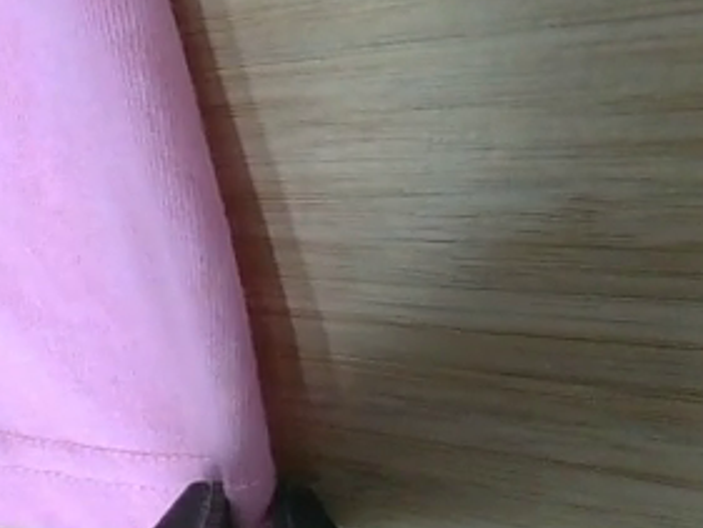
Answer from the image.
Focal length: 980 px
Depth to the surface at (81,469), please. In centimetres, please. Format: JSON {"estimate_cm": 15.5}
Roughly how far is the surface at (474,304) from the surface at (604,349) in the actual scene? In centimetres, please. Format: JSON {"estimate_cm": 1.6}
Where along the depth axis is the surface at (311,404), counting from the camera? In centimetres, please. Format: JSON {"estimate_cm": 13.9}
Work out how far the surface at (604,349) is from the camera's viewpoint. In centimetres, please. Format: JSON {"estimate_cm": 11.2}
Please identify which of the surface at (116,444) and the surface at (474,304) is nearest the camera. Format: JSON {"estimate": "surface at (474,304)"}
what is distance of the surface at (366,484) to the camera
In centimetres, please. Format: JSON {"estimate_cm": 14.0}
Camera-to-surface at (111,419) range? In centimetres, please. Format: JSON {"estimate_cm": 14.7}
